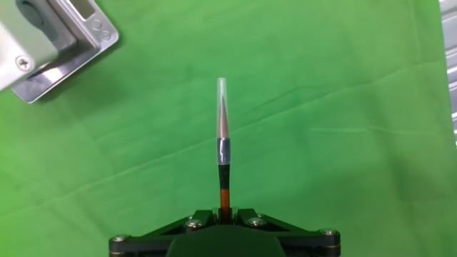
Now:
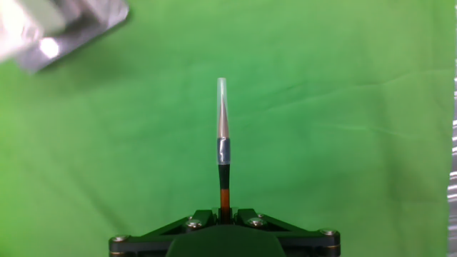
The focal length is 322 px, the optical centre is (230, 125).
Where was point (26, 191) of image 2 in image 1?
[33, 221]
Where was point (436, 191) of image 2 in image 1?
[444, 187]
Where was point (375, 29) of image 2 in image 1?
[360, 30]
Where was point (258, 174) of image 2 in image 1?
[261, 184]
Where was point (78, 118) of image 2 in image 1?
[78, 144]
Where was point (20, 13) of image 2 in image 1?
[11, 44]
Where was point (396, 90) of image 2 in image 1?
[389, 88]
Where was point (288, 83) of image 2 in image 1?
[281, 91]
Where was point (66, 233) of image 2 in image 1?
out of view
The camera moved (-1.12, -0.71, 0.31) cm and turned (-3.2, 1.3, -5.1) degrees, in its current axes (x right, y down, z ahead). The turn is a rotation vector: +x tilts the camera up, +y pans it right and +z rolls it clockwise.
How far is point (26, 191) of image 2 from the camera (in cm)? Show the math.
Same point in image 1: (33, 221)
Lens distortion: small
With the camera's turn undone = (33, 221) rotated by (3.2, -1.3, 5.1) degrees = (19, 185)
Disparity in x = 19 - 26 = -7 px, too small to triangulate
Depth by eye ≈ 40.8 cm
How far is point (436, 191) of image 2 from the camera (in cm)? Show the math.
Same point in image 1: (444, 187)
Lens distortion: small
With the camera's turn undone = (444, 187) rotated by (3.2, -1.3, 5.1) degrees = (426, 186)
Disparity in x = 426 - 436 = -10 px
Pixels from centre = 426 - 230 = 196 px
Depth = (focal length · move right - pixels from centre · move ahead) / disparity = (322 · (-1.12) - 196 · 0.31) / (-10) = (-360.64 - 60.76) / (-10) = -421.4 / (-10) = 42.1 cm
